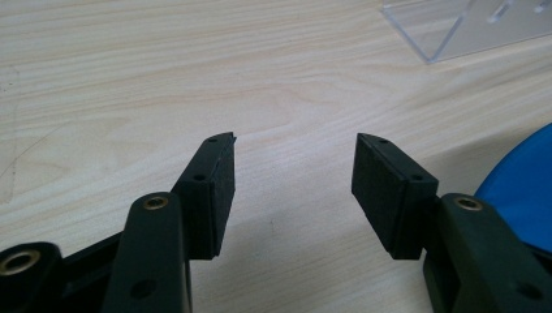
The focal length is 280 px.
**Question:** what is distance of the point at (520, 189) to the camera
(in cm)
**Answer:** 10.7

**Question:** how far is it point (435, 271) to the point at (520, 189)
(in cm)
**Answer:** 6.8

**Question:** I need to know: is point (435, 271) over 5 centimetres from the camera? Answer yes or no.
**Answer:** Yes.

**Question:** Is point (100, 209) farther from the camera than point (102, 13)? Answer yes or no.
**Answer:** No.

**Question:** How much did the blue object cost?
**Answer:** Can't tell from the photo.

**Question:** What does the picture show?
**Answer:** A black two-fingered gripper is open over a light wood-grain surface, with part of a rounded blue object at the right and a clear plastic piece at the top right.

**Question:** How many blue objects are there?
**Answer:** There is one blue object.

